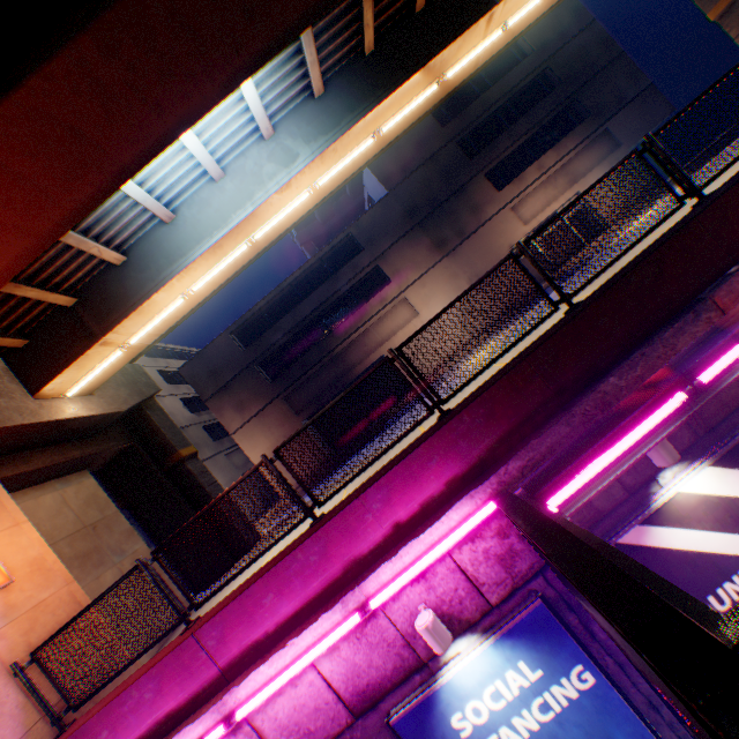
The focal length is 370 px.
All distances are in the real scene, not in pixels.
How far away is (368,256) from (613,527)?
23.5m

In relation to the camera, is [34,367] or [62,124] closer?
[62,124]

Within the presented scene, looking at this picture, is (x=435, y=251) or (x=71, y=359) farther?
(x=435, y=251)

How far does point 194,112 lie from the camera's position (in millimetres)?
6496

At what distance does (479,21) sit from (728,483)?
40.0ft

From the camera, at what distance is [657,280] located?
16.7 feet

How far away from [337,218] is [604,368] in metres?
50.8

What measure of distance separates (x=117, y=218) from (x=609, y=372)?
11.2m

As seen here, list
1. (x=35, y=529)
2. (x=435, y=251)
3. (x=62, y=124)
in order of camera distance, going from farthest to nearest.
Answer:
1. (x=435, y=251)
2. (x=35, y=529)
3. (x=62, y=124)

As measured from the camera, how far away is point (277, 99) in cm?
964

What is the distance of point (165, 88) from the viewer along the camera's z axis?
582 cm

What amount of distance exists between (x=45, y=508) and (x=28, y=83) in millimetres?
11425

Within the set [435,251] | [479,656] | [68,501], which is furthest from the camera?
[435,251]

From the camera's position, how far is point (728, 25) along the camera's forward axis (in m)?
15.5

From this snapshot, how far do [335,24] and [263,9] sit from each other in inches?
160

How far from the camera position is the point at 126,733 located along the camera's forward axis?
5191 mm

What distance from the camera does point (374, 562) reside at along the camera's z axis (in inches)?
202

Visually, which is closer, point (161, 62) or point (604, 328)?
point (604, 328)

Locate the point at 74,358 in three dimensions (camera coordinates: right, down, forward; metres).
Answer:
(-8.07, -0.30, 10.11)

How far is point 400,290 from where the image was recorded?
25922mm

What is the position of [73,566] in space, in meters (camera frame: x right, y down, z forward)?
(-8.48, 5.64, 10.58)

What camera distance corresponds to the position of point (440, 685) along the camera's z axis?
493 cm

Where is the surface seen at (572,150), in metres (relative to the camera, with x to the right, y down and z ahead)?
(14.12, -15.25, 25.75)
